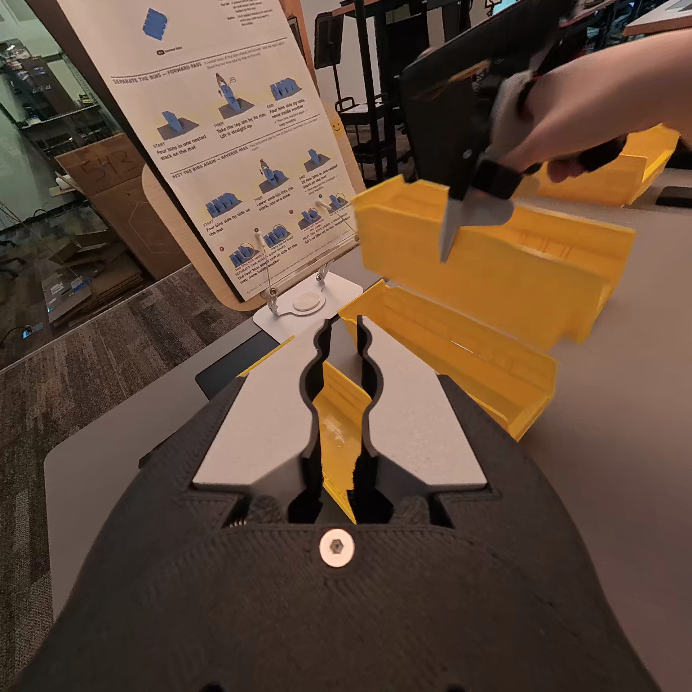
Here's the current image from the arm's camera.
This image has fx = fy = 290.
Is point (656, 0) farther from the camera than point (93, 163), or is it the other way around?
point (656, 0)

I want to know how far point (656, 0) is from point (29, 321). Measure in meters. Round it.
8.3

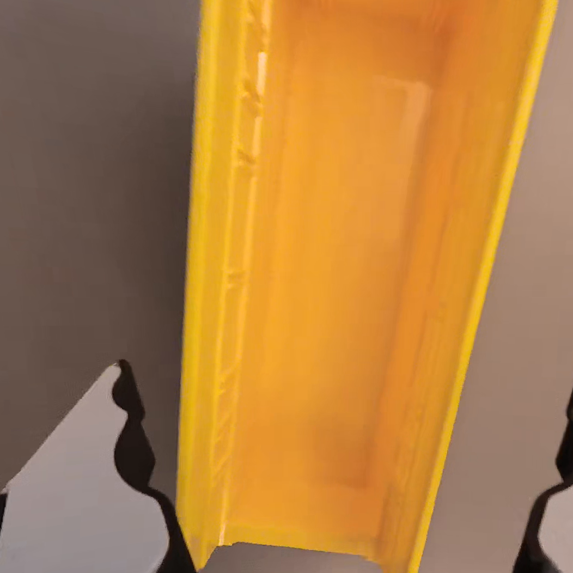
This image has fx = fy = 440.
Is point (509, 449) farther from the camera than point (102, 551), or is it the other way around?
point (509, 449)

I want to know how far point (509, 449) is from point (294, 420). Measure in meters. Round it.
0.2

